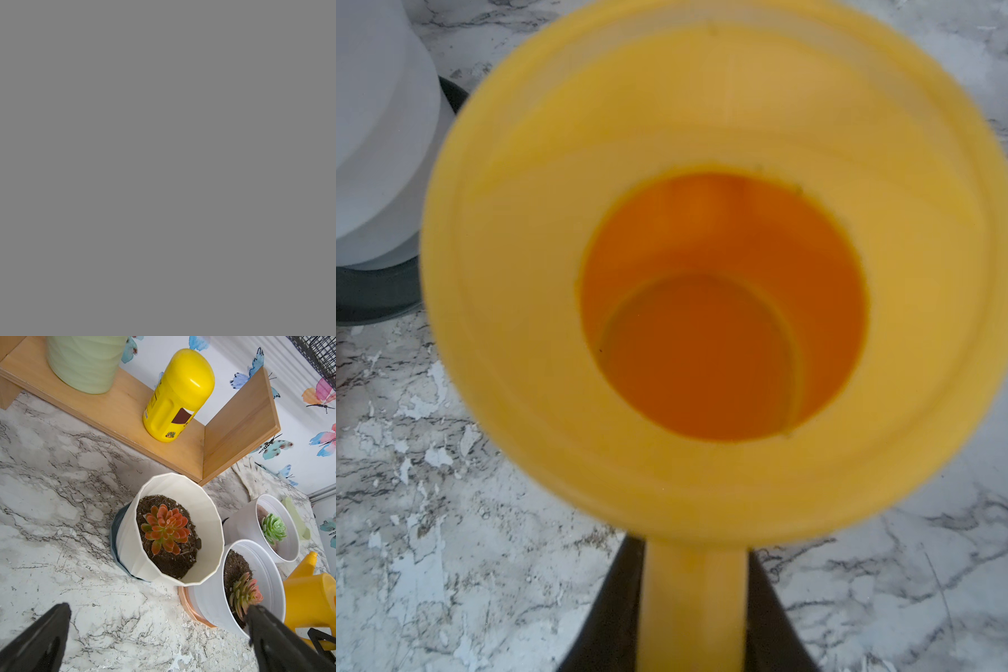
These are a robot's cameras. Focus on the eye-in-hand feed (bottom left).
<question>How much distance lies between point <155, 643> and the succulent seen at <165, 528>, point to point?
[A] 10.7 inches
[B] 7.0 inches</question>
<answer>[B] 7.0 inches</answer>
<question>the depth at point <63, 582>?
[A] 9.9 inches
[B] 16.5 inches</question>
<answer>[A] 9.9 inches</answer>
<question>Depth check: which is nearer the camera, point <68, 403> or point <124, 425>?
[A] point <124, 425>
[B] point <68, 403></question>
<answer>[B] point <68, 403></answer>
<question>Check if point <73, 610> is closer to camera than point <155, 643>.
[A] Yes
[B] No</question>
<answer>[A] Yes</answer>
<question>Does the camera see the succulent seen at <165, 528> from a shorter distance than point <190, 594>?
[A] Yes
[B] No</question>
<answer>[A] Yes</answer>
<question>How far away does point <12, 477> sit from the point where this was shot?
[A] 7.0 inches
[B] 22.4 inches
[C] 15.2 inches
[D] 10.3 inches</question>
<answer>[D] 10.3 inches</answer>
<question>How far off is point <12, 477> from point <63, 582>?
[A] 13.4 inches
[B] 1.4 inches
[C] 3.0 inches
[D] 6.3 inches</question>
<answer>[D] 6.3 inches</answer>
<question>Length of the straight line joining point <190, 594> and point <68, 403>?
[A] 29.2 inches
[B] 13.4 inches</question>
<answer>[B] 13.4 inches</answer>
